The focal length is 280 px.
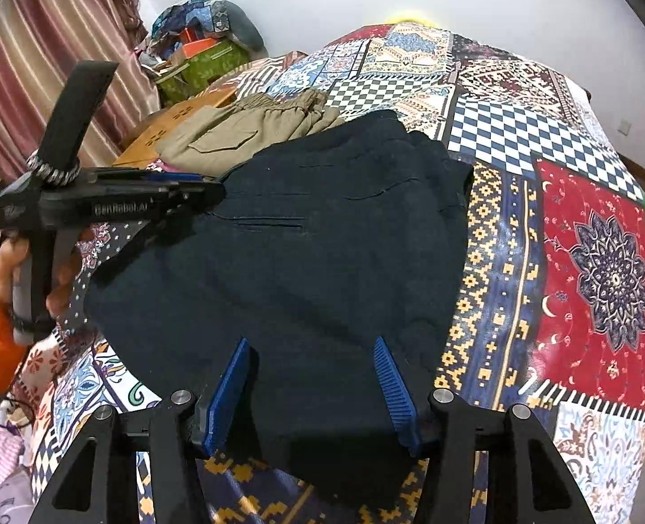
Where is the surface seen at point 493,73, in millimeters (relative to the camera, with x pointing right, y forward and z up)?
(269, 297, 297)

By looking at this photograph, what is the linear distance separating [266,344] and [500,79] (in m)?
0.466

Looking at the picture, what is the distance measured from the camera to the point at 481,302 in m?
0.150

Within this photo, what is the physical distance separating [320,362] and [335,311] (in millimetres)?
25

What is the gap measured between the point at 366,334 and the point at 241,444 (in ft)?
0.248

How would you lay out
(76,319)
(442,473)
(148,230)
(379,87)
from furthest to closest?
(379,87) → (76,319) → (148,230) → (442,473)

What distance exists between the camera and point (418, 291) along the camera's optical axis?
0.127 metres

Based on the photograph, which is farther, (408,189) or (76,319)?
(76,319)

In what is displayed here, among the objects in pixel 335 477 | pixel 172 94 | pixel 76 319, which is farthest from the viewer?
pixel 172 94

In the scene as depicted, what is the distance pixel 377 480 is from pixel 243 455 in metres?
0.058

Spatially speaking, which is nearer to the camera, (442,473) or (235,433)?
(442,473)

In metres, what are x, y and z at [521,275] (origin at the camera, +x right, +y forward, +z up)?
(0.132, 0.149, -0.007)

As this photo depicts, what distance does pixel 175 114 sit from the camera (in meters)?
0.751

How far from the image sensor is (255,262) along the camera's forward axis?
0.508ft

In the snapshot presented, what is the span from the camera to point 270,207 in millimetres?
183

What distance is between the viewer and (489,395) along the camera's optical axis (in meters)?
0.120

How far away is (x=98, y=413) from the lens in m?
0.053

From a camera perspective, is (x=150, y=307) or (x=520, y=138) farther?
(x=520, y=138)

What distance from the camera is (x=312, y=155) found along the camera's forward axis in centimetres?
20.8

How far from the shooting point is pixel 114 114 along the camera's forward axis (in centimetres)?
115.6

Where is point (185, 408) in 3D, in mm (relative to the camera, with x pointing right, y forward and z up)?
(-39, 64, -41)

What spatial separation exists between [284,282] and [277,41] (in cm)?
175.9

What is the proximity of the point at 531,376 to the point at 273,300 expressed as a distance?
0.158m
